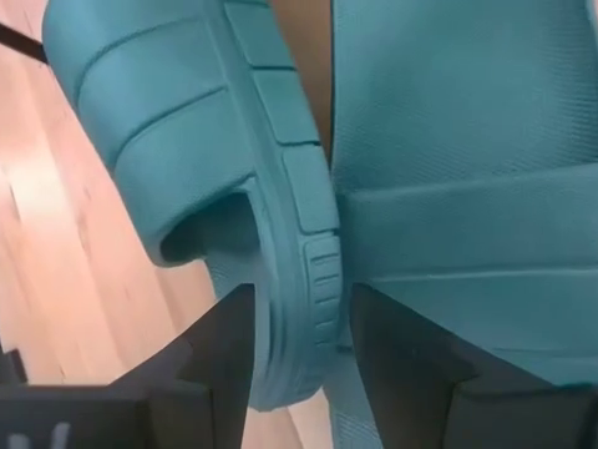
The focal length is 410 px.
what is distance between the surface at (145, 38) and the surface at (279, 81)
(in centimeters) About 3.7 cm, straight-line.
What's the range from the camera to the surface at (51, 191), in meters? Estimated at 0.258 m.
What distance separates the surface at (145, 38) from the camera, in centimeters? Somewhere near 10.3 cm.
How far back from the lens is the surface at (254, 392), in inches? Estimated at 4.3 in.
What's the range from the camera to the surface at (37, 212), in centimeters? Around 26.1 cm.
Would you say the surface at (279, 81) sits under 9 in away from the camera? yep
